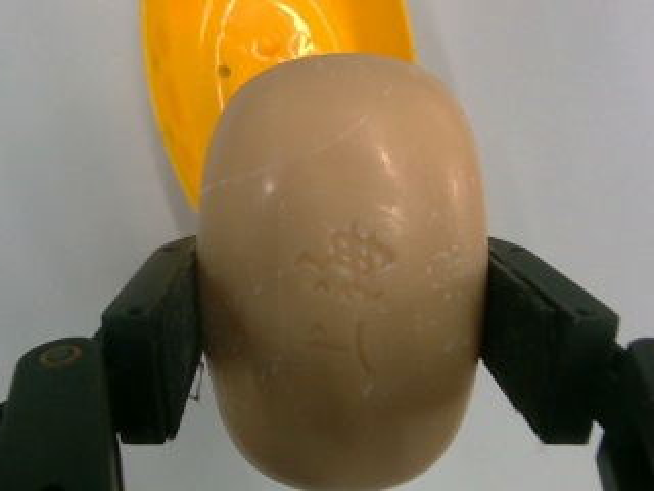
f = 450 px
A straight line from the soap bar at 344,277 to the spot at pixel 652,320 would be 8 inches long.
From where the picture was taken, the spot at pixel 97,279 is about 7 inches away.
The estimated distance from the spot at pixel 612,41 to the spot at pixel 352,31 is 4 inches.
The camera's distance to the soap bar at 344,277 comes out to 3 inches.
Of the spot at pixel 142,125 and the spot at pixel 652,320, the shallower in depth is the spot at pixel 142,125.
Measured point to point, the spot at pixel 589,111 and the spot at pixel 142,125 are 7 inches apart.
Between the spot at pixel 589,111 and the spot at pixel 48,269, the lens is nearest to the spot at pixel 48,269.
